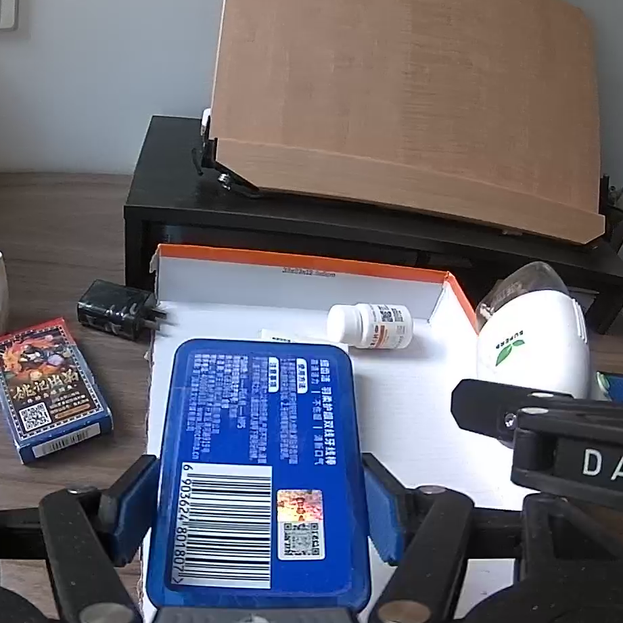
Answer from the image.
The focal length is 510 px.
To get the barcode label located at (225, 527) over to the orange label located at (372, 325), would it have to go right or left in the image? right
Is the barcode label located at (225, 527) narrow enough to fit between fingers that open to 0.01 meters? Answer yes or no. no
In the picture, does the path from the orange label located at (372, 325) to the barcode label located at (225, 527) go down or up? down
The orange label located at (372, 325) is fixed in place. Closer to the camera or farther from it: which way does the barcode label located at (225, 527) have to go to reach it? farther
